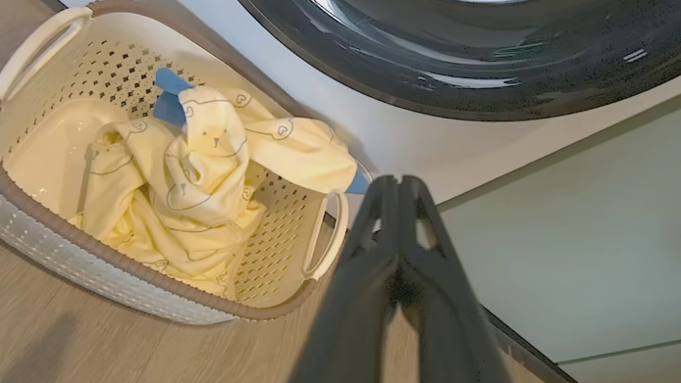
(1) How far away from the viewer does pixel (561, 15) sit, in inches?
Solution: 13.4 inches from the camera.
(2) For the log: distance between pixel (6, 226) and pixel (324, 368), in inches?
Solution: Looks like 16.6 inches.
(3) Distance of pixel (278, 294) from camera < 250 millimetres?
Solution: No.
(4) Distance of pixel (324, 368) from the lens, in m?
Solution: It's 0.068 metres away.
